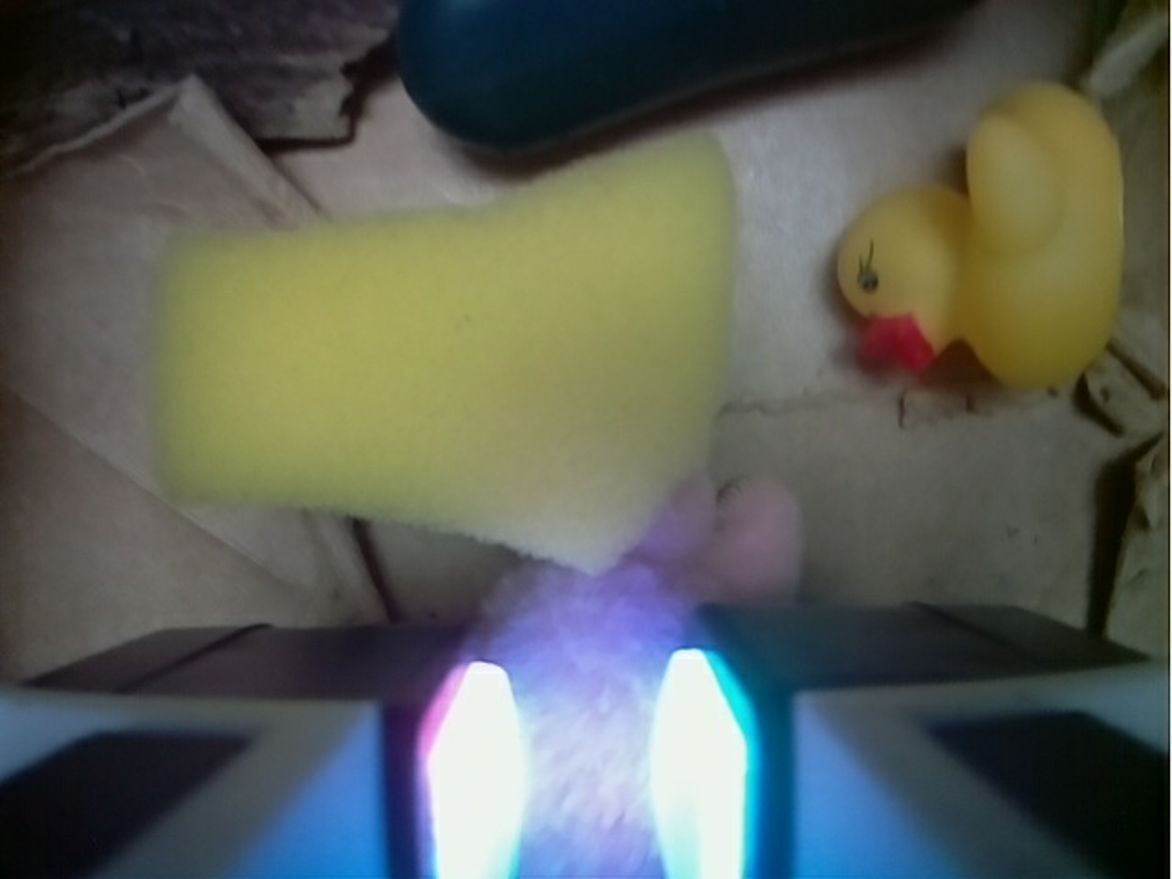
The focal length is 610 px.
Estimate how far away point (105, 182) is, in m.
0.081
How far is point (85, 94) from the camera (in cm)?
7.3
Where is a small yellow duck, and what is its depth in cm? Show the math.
Position in the image: (1008, 270)
Opposite edges: (869, 208), (1120, 249)
Size in the image = sqrt((1120 - 869)^2 + (249 - 208)^2) = 254 px
Actual size ≈ 2.7 cm
Depth = focal length * actual size / size in the image = 610 * 2.7 / 254 = 6.5 cm
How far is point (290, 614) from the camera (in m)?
0.092
